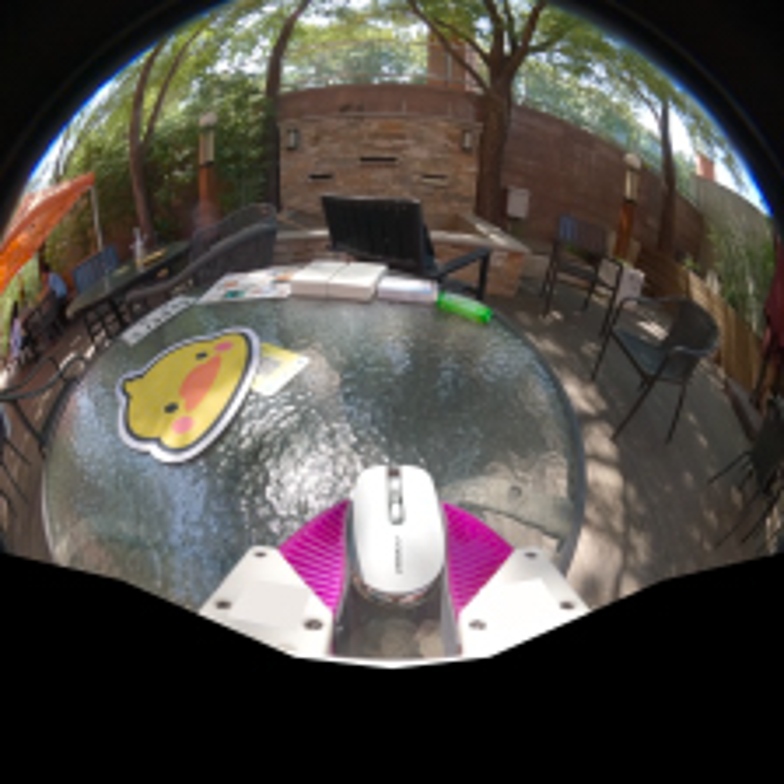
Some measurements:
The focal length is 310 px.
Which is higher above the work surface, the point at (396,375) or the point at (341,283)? The point at (341,283).
